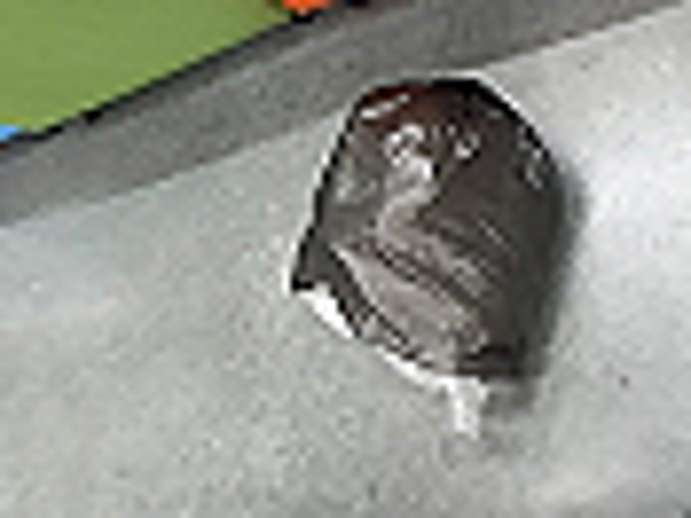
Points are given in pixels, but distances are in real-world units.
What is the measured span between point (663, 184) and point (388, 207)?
1.083 ft

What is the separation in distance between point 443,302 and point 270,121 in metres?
0.555

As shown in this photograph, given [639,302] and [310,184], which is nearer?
[639,302]

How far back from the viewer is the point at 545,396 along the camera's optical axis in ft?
2.750

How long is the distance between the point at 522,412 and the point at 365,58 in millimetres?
578

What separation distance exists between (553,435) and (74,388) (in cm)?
89.6

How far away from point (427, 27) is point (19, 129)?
764 mm

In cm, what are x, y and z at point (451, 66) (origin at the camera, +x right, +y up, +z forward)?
(15.1, 27.4, 98.7)

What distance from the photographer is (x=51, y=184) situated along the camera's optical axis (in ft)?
4.963

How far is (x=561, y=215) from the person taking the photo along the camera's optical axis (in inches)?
32.42

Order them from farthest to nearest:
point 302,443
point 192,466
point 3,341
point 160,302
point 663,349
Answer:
point 3,341
point 160,302
point 192,466
point 302,443
point 663,349

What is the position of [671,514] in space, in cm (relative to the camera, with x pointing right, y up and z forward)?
(35.2, -27.8, 73.7)

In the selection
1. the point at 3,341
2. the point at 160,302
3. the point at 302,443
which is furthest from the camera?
the point at 3,341

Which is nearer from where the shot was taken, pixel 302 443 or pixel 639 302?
pixel 639 302

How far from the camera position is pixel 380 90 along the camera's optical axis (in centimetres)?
80.6

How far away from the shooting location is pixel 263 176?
46.14 inches

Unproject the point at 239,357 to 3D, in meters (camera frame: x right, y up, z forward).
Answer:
(-0.158, -0.151, 1.139)

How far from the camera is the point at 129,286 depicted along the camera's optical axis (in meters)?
1.319

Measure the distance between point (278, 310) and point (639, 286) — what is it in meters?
0.545

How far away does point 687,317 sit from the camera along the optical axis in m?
0.753

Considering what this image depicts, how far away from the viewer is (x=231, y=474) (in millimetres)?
1111

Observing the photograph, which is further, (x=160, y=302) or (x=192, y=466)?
(x=160, y=302)

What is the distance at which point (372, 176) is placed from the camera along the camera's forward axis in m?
0.763
